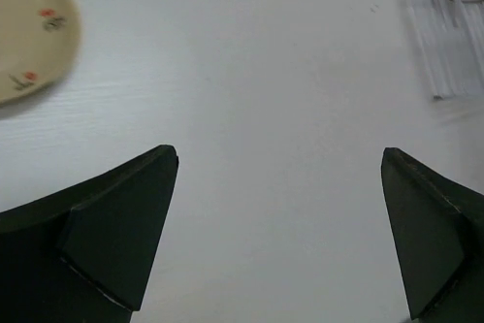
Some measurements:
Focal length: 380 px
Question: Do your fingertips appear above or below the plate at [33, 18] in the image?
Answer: Below

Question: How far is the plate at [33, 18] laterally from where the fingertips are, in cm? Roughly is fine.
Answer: Left by 25 cm

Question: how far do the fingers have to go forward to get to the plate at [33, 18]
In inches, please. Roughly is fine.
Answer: 9 in

